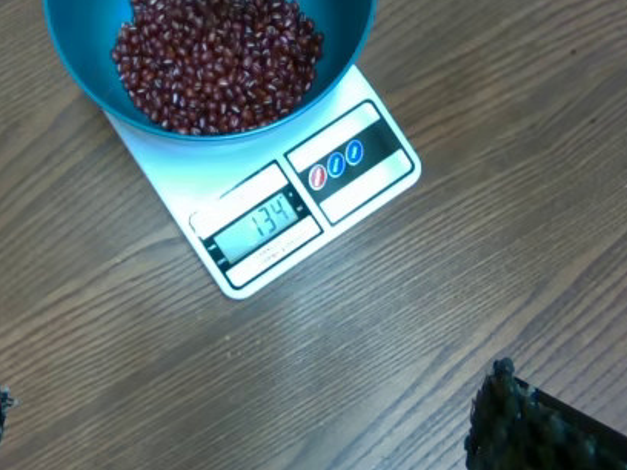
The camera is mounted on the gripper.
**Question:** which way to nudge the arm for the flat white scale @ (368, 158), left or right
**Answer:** right

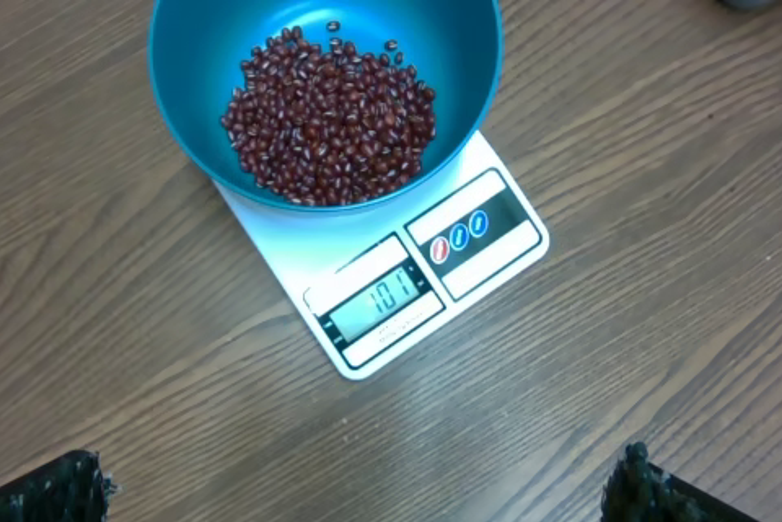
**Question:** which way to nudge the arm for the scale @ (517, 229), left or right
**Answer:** right

